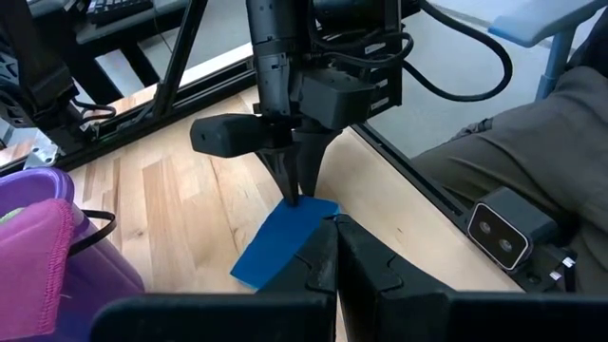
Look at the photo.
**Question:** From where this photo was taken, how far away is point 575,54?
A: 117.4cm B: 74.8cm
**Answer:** B

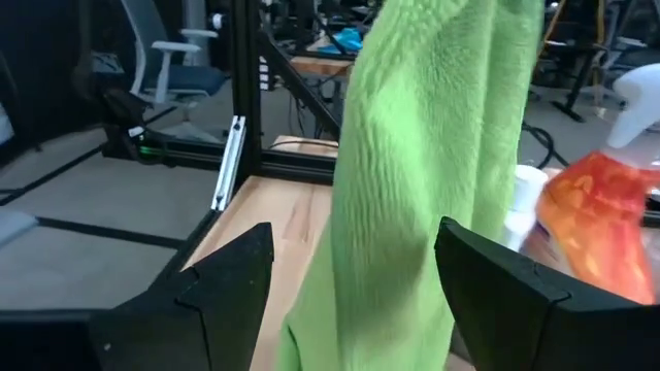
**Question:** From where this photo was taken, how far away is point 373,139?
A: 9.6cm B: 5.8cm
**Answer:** A

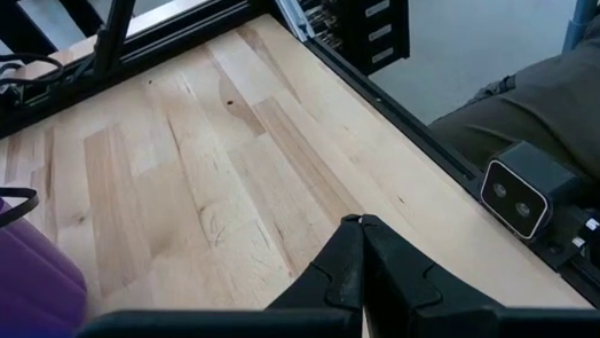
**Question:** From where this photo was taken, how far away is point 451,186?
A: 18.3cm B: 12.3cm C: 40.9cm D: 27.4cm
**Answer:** D

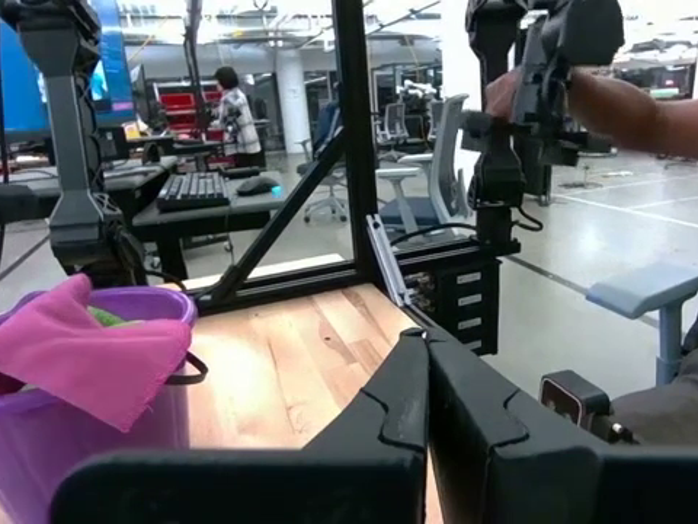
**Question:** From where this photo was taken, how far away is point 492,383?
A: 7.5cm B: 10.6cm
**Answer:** A

